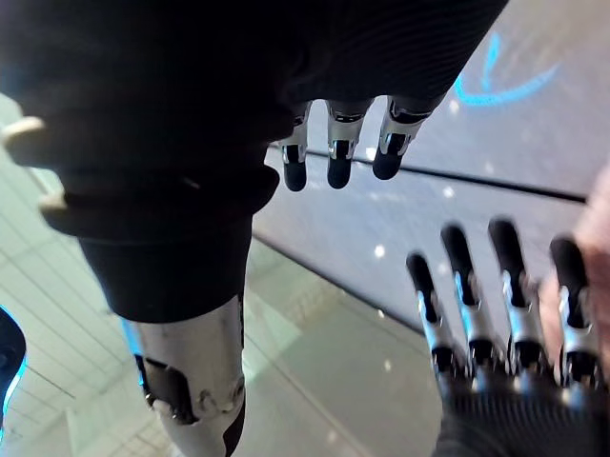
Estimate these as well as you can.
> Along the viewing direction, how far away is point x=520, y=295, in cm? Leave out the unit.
15.7
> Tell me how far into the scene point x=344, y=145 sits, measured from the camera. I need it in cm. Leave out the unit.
15.0
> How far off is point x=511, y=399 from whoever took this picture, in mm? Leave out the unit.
149
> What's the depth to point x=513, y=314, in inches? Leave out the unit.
6.3
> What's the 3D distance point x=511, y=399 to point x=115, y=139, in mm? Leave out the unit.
200
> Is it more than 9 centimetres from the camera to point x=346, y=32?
no
